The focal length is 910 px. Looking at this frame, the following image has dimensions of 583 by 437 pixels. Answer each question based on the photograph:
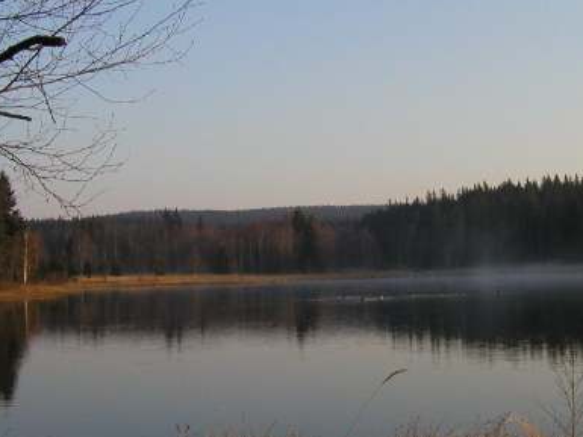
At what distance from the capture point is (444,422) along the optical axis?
51.9 ft

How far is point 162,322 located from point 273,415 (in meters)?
29.5

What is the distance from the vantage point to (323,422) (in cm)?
1622

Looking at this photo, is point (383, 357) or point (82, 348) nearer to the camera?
point (383, 357)

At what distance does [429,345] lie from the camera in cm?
3053

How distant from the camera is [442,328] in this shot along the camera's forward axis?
36945 mm

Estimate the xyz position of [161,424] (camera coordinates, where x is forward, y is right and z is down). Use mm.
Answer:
(16740, -2386, 3768)

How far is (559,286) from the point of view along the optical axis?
78.5m

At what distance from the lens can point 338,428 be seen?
15433 mm

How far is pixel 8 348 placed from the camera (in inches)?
1319

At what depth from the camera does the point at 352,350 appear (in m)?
30.4

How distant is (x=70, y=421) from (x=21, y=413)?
1.79m

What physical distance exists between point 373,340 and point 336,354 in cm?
489

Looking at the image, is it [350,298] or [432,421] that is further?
[350,298]

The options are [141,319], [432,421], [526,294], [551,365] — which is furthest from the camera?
[526,294]

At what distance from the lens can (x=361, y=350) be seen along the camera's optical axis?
1196 inches

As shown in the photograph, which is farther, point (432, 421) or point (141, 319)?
point (141, 319)

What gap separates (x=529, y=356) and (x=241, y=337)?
13381 mm

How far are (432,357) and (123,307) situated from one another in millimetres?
38307

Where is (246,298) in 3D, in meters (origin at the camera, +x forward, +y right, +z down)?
(74.62, -3.72, 6.55)

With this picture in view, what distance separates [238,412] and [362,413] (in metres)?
2.63

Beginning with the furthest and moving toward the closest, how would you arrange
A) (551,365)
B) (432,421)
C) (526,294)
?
(526,294) > (551,365) > (432,421)

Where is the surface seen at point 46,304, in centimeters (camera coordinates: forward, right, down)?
(6788, -1832, 644)
